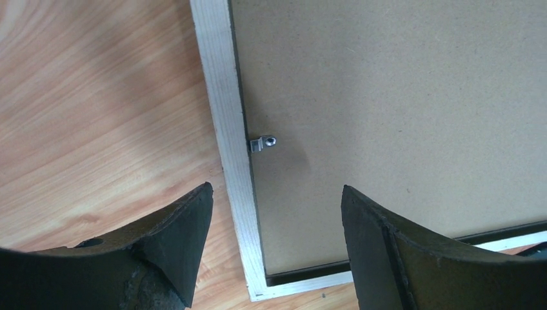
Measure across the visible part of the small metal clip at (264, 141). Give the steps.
Real span ≈ 1.6 cm
Endpoints: (250, 147), (275, 138)
Span in pixels = √((275 - 250)² + (147 - 138)²) = 27 px
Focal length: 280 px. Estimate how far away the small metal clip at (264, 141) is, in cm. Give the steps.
Distance = focal length × real span / span in pixels = 280 × 1.6 / 27 = 16.6 cm
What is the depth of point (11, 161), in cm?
15.0
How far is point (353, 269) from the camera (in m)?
0.125
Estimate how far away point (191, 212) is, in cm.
11.2
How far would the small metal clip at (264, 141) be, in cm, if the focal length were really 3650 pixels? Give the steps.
Distance = focal length × real span / span in pixels = 3650 × 1.6 / 27 = 216.3 cm
